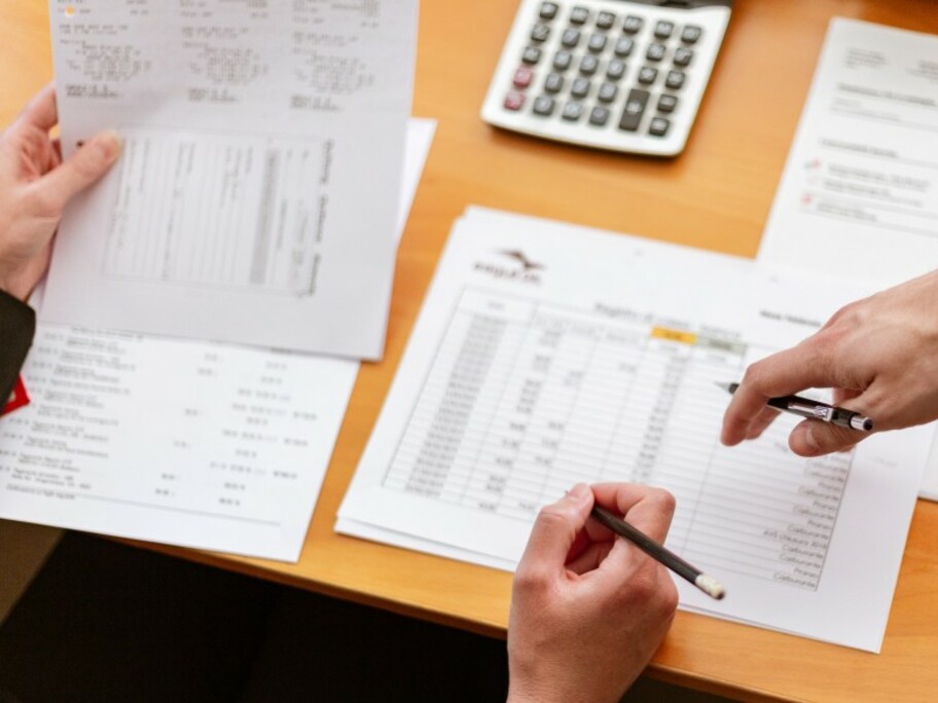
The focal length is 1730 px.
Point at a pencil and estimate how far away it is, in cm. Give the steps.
Location: (659, 553)
Endpoints: (591, 507), (723, 596)
Span in the image = √((723 - 591)² + (596 - 507)²) = 159 px
True span ≈ 8.0 cm
Distance from the camera = focal length × true span / span in the image = 1730 × 8.0 / 159 = 87.0 cm
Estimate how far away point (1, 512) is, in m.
0.962
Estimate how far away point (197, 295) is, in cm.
101.2
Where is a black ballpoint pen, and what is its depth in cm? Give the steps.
Location: (815, 409)
Endpoints: (716, 383), (872, 426)
Span in the image = √((872 - 716)² + (426 - 383)²) = 162 px
True span ≈ 8.1 cm
Distance from the camera = focal length × true span / span in the image = 1730 × 8.1 / 162 = 86.5 cm
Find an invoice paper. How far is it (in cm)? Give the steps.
Location: (630, 411)
Endpoints: (413, 337), (907, 524)
Span in the image = √((907 - 413)² + (524 - 337)²) = 528 px
True span ≈ 29.3 cm
Distance from the camera = focal length × true span / span in the image = 1730 × 29.3 / 528 = 96.0 cm
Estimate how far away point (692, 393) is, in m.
0.960
